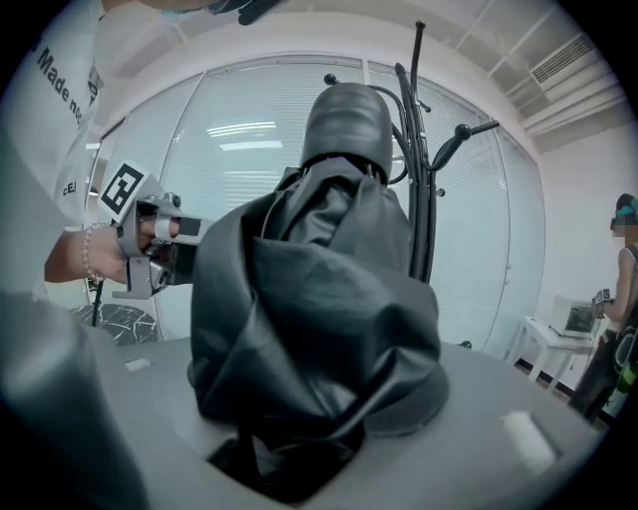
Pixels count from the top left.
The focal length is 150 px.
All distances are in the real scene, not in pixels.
The Euclidean distance from point x=450, y=273 to point x=456, y=264 measures 54 mm.
Straight-line distance, point x=222, y=137 to point x=230, y=177: 286 mm.
The camera sees point x=222, y=137 at a depth of 602 mm.
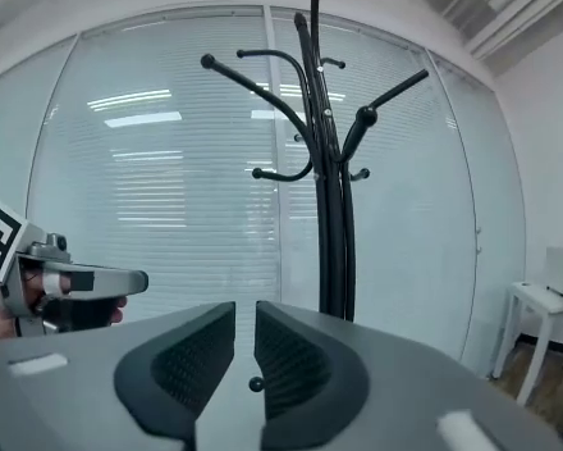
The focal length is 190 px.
The Euclidean distance from point x=79, y=247 to point x=256, y=105 measures 875 mm.
Straight-line distance, point x=128, y=237 to point x=220, y=108: 585 mm.
The camera sees point x=100, y=176 at a depth of 521 mm.
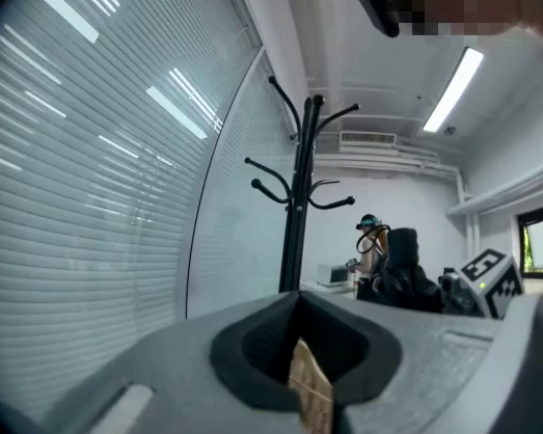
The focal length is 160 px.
The Euclidean distance from the tall black metal coat rack at x=302, y=195 to point x=196, y=104 measures 517 mm.
Straight-line distance, point x=356, y=83 to point x=375, y=124: 877 mm.
The camera sees the tall black metal coat rack at x=302, y=195 at a depth of 394 mm.
